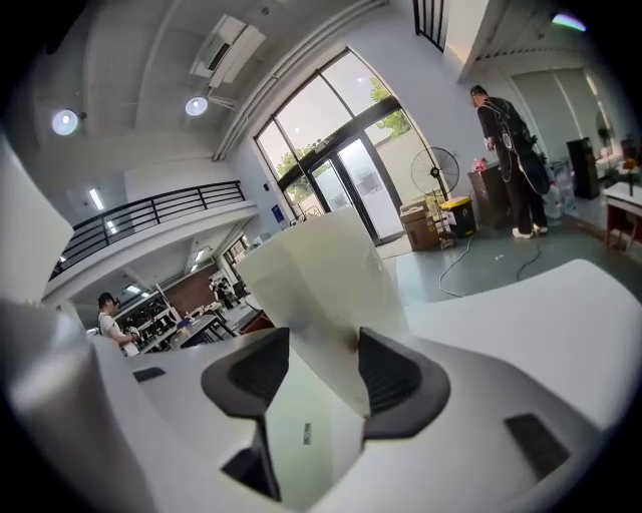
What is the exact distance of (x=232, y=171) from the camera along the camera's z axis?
13.811 ft

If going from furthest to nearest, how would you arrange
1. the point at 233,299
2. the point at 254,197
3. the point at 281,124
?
the point at 233,299 → the point at 254,197 → the point at 281,124

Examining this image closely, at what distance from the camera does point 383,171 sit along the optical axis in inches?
105.52

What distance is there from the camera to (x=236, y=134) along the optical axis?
3.328 meters

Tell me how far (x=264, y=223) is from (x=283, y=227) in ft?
2.455

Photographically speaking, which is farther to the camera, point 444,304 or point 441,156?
point 441,156

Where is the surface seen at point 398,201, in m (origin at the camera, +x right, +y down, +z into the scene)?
(1.577, -1.018, 2.766)

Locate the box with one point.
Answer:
(321, 272)

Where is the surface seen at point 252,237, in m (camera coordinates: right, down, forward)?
(-2.344, -0.488, 4.894)

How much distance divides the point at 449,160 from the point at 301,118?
3.337 m

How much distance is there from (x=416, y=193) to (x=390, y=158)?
86.1cm

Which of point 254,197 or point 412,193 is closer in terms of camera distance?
point 412,193

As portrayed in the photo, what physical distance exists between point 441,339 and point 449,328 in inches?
1.31

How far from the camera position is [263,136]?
11.836 ft

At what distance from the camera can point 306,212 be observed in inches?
136.94

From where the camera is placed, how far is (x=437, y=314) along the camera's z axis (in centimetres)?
30.2

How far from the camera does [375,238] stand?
3.300 metres

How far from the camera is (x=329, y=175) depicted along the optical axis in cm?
326.4
